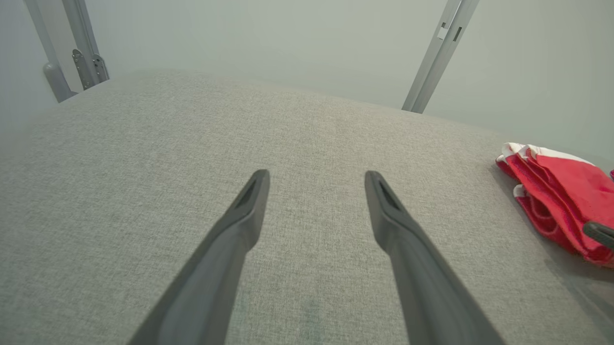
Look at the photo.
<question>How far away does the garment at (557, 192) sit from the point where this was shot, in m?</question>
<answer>Around 0.23 metres</answer>
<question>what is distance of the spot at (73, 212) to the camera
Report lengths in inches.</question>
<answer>Around 7 inches</answer>
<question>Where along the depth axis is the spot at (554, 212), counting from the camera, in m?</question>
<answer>Around 0.22 metres</answer>
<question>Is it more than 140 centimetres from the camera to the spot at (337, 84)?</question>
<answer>No</answer>
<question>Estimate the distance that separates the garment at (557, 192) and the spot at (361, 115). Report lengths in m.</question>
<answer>Around 0.25 metres</answer>
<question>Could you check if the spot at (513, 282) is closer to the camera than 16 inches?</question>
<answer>Yes</answer>
